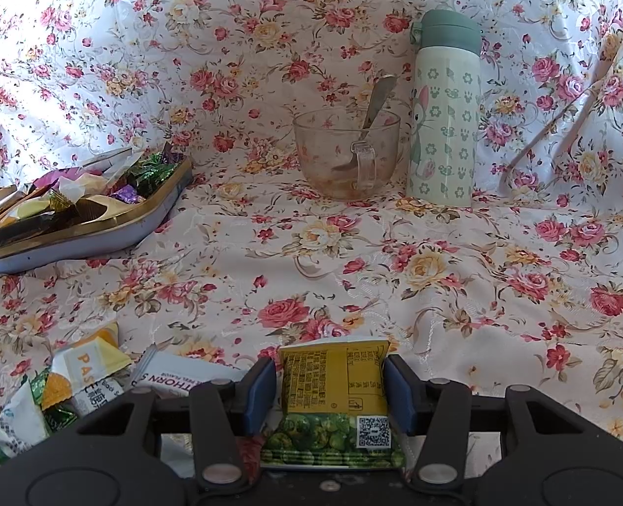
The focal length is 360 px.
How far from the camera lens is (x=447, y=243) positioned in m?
0.247

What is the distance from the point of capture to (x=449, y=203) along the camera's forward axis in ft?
1.036

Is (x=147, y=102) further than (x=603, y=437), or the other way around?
(x=147, y=102)

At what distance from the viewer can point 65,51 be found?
32.1 cm

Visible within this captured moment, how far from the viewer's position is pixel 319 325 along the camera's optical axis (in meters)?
0.194

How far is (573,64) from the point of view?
9.28 inches

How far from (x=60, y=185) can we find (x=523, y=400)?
420 mm

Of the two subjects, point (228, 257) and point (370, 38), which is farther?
point (370, 38)

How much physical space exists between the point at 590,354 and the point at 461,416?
0.354ft

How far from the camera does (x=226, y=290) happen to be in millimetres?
229

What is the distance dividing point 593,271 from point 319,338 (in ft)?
0.639

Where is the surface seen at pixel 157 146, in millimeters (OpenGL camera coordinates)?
(-204, 143, -446)

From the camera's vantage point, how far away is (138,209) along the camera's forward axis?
0.905ft

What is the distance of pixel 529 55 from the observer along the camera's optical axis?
26.6 centimetres

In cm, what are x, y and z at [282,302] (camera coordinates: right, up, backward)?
(-1.7, -2.9, -21.5)

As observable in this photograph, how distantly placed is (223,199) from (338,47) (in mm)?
197

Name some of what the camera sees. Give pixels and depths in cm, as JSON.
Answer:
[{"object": "yellow-and-green snack packet", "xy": [334, 398], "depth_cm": 11.5}]

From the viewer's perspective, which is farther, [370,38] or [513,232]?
[370,38]
